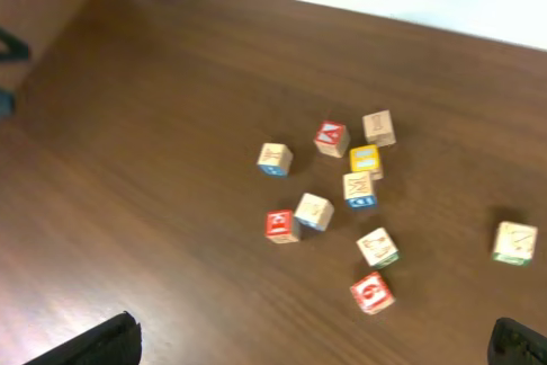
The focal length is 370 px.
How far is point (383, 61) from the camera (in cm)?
49.5
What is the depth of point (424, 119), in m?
0.441
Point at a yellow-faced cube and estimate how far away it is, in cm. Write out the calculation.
Location: (365, 153)
Endpoints: (352, 166), (379, 161)
Size in the image = sqrt((379 - 352)^2 + (166 - 161)^2) = 27 px
True size: about 3.1 cm
Depth = focal length * true size / size in the image = 370 * 3.1 / 27 = 42.5 cm
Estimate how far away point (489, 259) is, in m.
0.361
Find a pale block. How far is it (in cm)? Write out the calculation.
Location: (377, 122)
Endpoints: (375, 113), (382, 145)
Size in the image = sqrt((382 - 375)^2 + (145 - 113)^2) = 33 px
True size: about 3.8 cm
Depth = focal length * true size / size in the image = 370 * 3.8 / 33 = 42.6 cm
